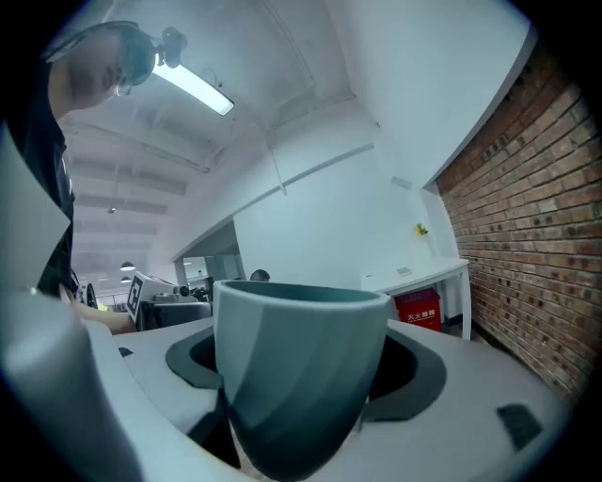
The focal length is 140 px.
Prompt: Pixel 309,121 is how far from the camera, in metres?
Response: 1.60 m, roughly.

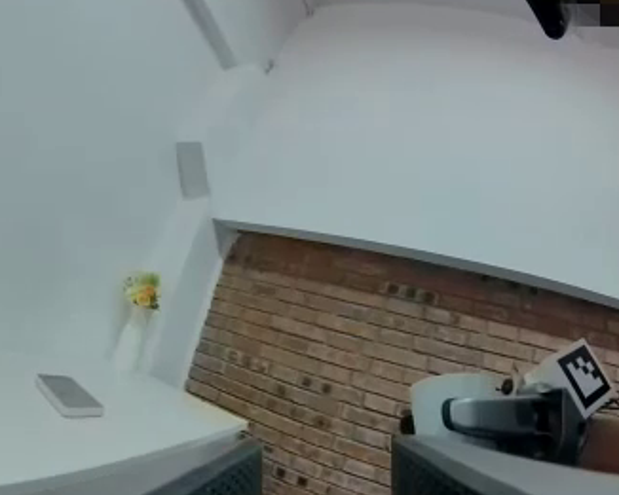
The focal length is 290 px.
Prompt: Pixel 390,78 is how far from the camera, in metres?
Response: 1.22 m, roughly.

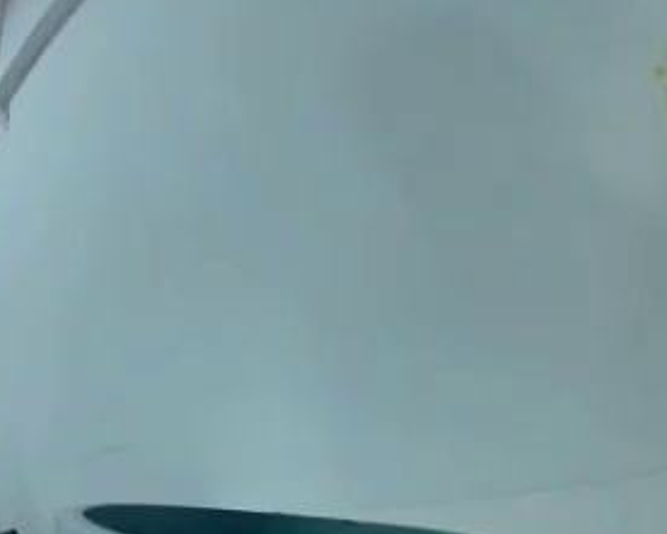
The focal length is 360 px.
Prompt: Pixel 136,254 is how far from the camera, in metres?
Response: 0.60 m, roughly.

